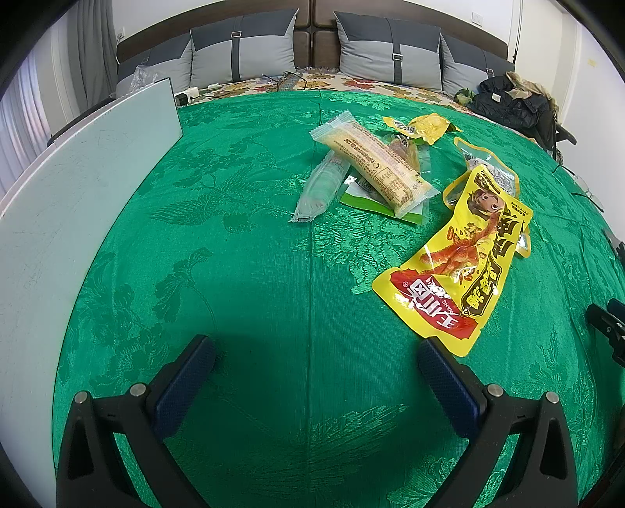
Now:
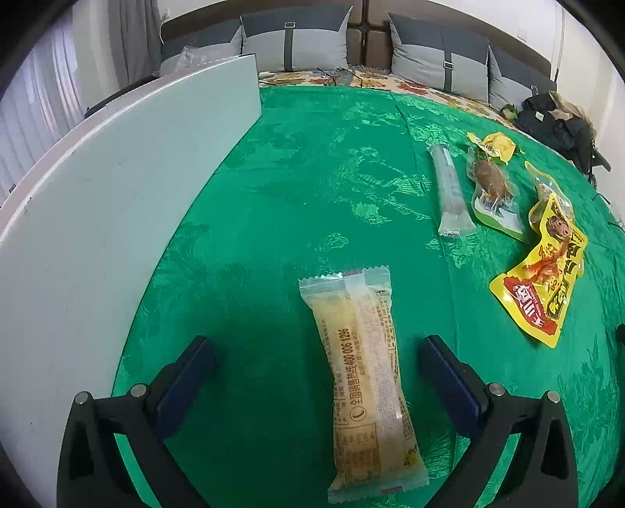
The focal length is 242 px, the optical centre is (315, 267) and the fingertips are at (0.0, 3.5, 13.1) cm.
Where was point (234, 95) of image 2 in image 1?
[144, 125]
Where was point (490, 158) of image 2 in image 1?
[411, 140]
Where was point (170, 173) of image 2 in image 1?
[82, 211]
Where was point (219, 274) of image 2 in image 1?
[115, 296]
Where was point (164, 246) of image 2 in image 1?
[85, 274]
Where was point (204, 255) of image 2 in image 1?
[109, 280]
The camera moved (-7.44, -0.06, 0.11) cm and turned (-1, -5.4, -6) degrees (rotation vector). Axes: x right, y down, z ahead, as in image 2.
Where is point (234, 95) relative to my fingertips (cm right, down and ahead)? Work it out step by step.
In image 1: (144, 125)
Lens distortion: too large to triangulate
Estimated depth ≈ 20.6 cm
Right of the camera ≈ -9.0 cm
Down from the camera ≈ -19.1 cm
From the fingertips = (right, down, depth) − fingertips = (-9.0, -19.1, 20.6) − (0.0, 3.5, 13.1) = (-9.0, -22.6, 7.5) cm
Between the fingers? no
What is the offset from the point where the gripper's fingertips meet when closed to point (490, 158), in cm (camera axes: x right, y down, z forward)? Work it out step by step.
In image 1: (411, 140)
Lens distortion: too large to triangulate
Estimated depth ≈ 19.4 cm
Right of the camera ≈ 19.3 cm
Down from the camera ≈ -12.1 cm
From the fingertips = (right, down, depth) − fingertips = (19.3, -12.1, 19.4) − (0.0, 3.5, 13.1) = (19.3, -15.6, 6.3) cm
Between the fingers? no
